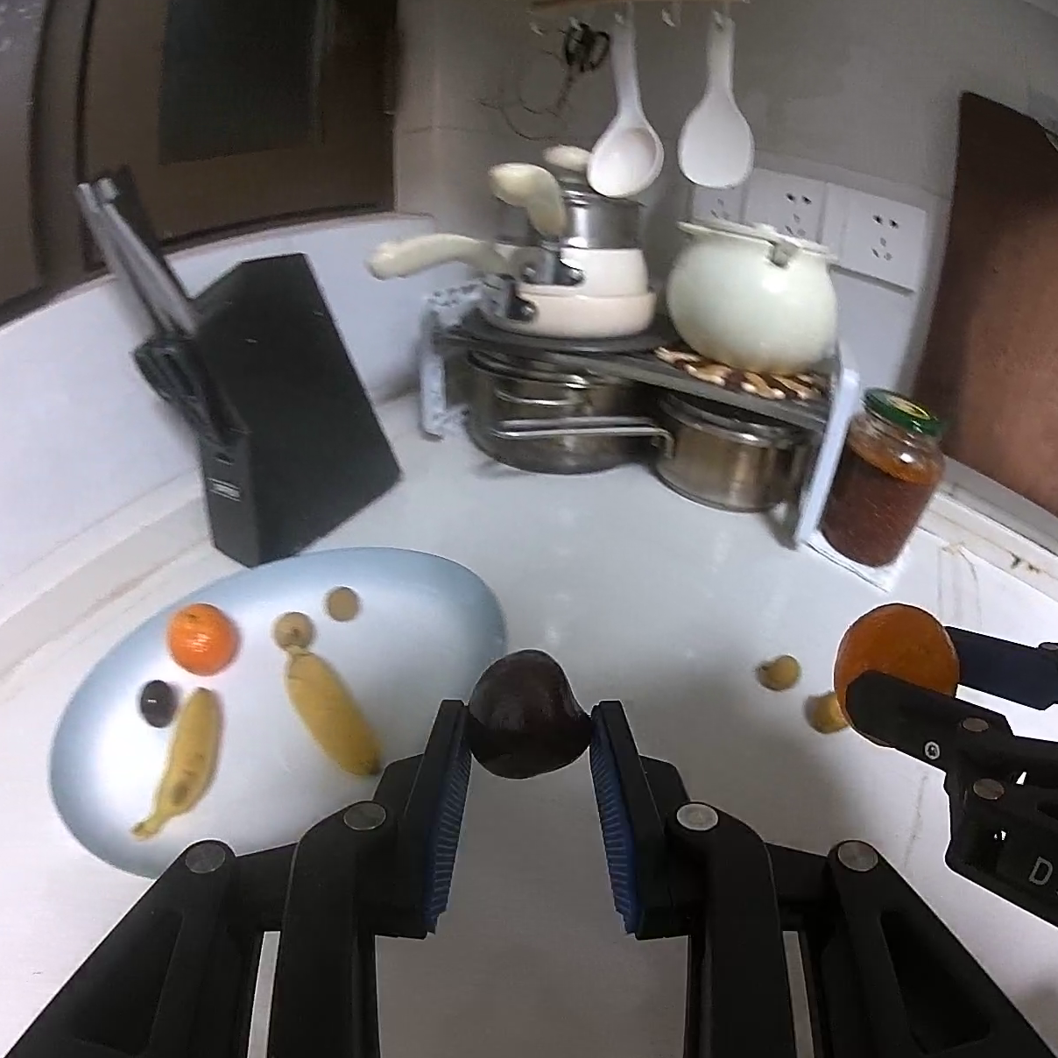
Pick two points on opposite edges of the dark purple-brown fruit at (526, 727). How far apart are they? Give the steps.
True size ≈ 2.7 cm
Opposite edges: (489, 665), (553, 771)
Size in pixels = √((553 - 489)² + (771 - 665)²) = 124 px
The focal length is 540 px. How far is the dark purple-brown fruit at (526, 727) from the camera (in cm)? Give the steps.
Depth = focal length × true size / size in pixels = 540 × 2.7 / 124 = 11.8 cm
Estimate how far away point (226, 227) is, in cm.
36.8
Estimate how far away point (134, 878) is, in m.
0.194
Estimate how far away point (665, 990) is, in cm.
18.0
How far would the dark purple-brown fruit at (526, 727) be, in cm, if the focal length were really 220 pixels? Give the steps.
Depth = focal length × true size / size in pixels = 220 × 2.7 / 124 = 4.8 cm
